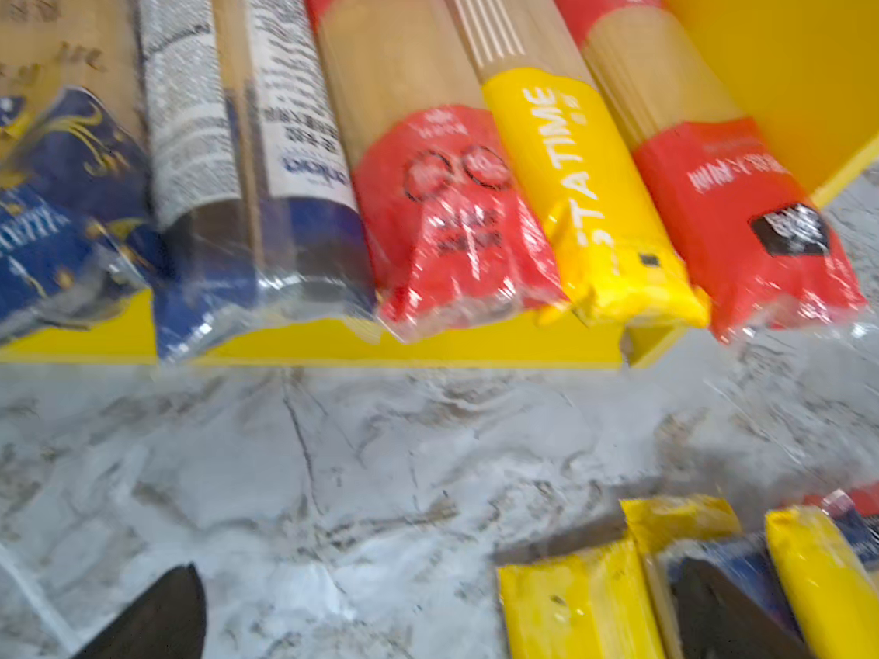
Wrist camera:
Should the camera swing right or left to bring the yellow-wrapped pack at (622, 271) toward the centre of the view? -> Right.
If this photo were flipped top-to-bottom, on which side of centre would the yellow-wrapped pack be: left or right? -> Right.
